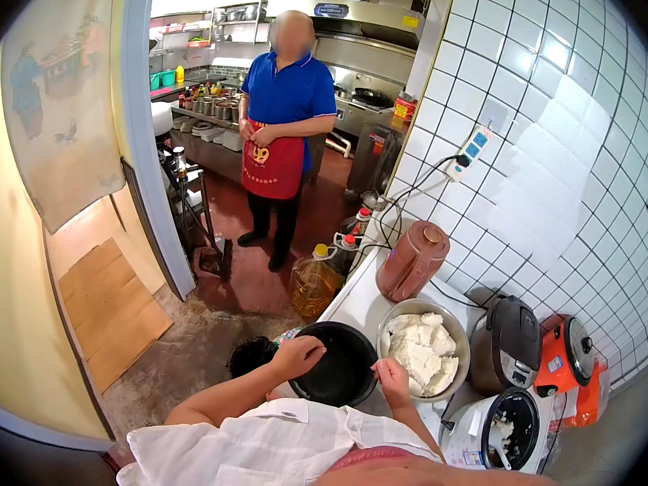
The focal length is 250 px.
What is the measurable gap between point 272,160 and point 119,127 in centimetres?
78.7

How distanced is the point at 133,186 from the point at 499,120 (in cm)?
138.6

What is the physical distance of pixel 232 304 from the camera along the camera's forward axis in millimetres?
1442

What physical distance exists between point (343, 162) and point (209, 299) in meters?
2.02

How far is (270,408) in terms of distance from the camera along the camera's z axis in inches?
10.49

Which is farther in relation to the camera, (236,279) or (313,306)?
(236,279)

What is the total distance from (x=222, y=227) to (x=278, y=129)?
3.652 feet

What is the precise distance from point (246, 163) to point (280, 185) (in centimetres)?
22.1

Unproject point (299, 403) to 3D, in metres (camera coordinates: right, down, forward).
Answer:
(-0.033, 0.220, 0.290)

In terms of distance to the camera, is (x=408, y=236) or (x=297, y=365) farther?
(x=408, y=236)

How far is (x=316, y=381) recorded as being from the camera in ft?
1.76

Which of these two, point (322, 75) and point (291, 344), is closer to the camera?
point (291, 344)

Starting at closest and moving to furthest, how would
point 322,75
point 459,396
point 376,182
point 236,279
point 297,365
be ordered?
point 297,365
point 459,396
point 322,75
point 236,279
point 376,182

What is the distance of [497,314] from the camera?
0.58m

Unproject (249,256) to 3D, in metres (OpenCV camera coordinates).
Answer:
(-0.543, 0.096, 1.749)

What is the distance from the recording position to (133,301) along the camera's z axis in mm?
1402

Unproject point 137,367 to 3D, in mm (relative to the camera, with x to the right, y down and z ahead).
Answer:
(-1166, 770, 1076)

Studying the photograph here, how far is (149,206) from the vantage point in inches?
35.76

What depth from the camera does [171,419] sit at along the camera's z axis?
26.9 cm

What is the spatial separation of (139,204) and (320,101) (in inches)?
38.41

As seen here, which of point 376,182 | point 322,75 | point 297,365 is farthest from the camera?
point 376,182

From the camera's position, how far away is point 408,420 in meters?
0.39

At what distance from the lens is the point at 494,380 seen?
18.45 inches
